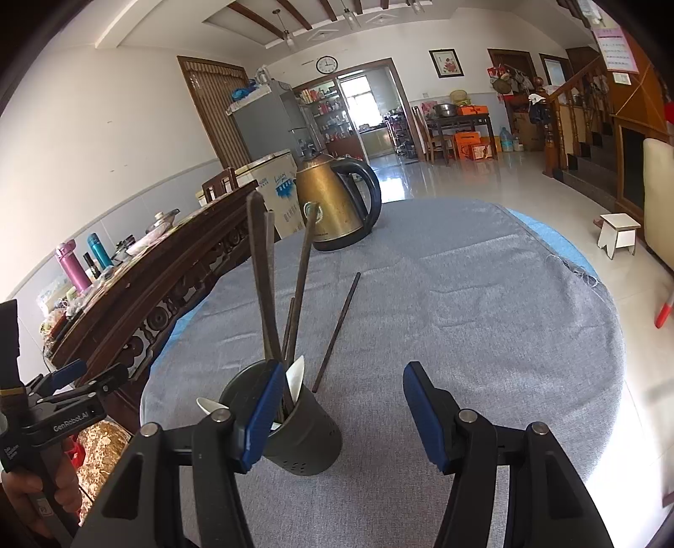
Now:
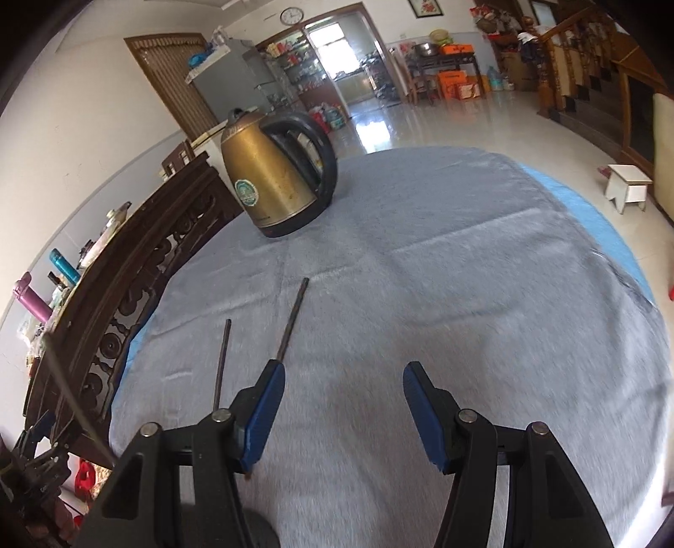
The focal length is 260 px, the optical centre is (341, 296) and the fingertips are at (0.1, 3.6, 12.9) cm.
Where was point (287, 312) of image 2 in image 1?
[346, 291]
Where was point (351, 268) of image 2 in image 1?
[392, 267]
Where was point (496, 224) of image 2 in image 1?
[487, 244]
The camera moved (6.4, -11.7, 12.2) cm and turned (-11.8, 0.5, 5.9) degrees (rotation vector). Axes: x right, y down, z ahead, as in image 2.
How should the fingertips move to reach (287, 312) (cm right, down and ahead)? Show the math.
Same point in image 1: (346, 291)
Lens distortion: small
Without the rotation = (346, 291) rotated by (11.8, -0.5, -5.9) degrees = (340, 236)
Shift in y = 236 − 312 = -76 px
Pixels from centre = 236 − 296 = -60 px
Depth = (focal length × move down − pixels from centre × move ahead) ÷ shift = (260 × (-11.7) − (-60) × 12.2) ÷ (-76) = (-3042 − (-732)) ÷ (-76) = -2310 ÷ (-76) = 30.4 cm
Right of the camera ≈ -6.5 cm
Down from the camera ≈ 1.8 cm
Offset = (right, down, depth) − fingertips = (-6.5, 1.8, 30.4) − (0.1, 3.6, 12.9) = (-6.6, -1.8, 17.5) cm
Between the fingers? no
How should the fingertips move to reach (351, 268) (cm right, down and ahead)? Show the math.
Same point in image 1: (392, 267)
Lens distortion: small
Without the rotation = (392, 267) rotated by (11.8, -0.5, -5.9) degrees = (386, 206)
Shift in y = 206 − 268 = -62 px
Pixels from centre = 206 − 296 = -90 px
Depth = (focal length × move down − pixels from centre × move ahead) ÷ shift = (260 × (-11.7) − (-90) × 12.2) ÷ (-62) = (-3042 − (-1098)) ÷ (-62) = -1944 ÷ (-62) = 31.4 cm
Right of the camera ≈ 1.1 cm
Down from the camera ≈ -3.5 cm
Offset = (right, down, depth) − fingertips = (1.1, -3.5, 31.4) − (0.1, 3.6, 12.9) = (1.0, -7.1, 18.5) cm
Between the fingers? no
